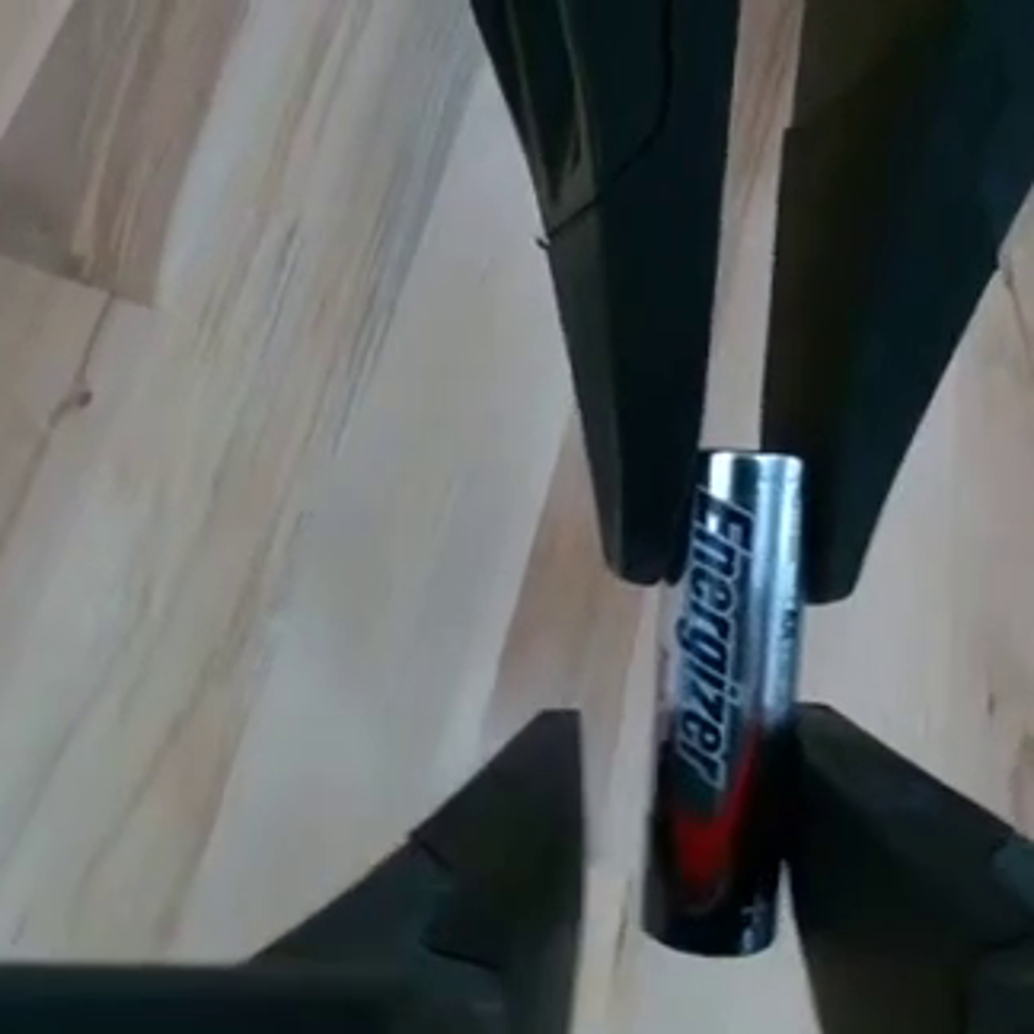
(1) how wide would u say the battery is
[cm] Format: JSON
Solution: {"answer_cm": 1.3}
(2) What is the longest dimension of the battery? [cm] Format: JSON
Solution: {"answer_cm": 4.7}
